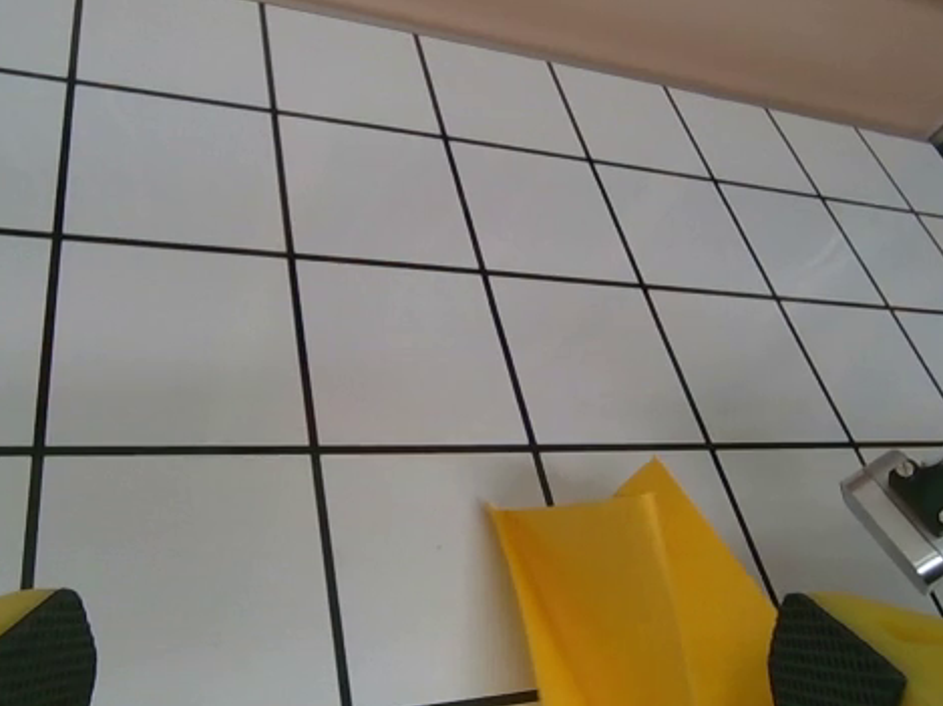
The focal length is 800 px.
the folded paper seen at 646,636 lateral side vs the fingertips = right
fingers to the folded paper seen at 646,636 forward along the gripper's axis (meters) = 0.12
